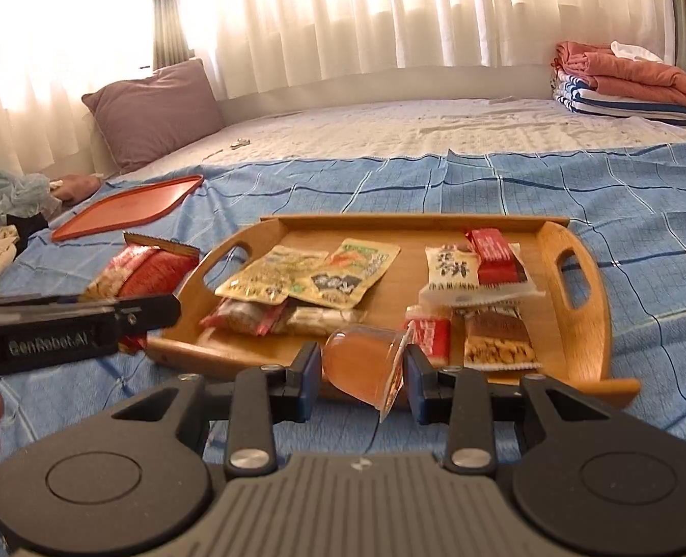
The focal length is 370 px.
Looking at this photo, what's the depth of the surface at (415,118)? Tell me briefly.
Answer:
Around 108.2 cm.
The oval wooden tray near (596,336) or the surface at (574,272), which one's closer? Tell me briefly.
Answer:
The oval wooden tray near (596,336) is closer to the camera.
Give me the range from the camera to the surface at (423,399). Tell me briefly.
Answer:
The surface at (423,399) sits about 8.8 cm away.
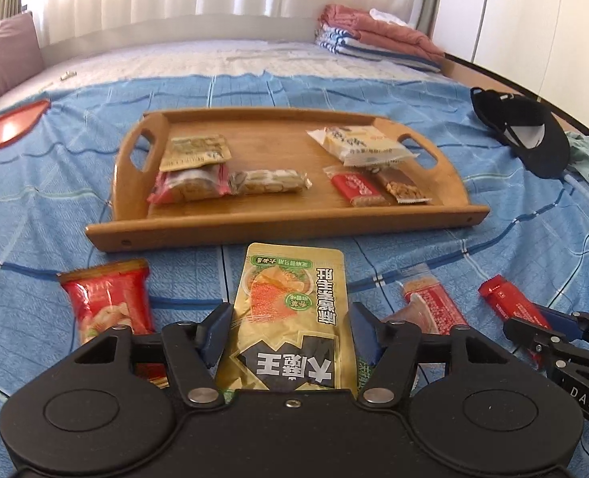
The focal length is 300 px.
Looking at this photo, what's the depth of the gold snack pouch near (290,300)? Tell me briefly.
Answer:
Around 14.2 cm.
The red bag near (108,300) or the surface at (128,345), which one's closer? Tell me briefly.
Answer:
The surface at (128,345) is closer to the camera.
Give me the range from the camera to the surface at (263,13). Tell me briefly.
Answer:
The surface at (263,13) sits about 116.9 cm away.
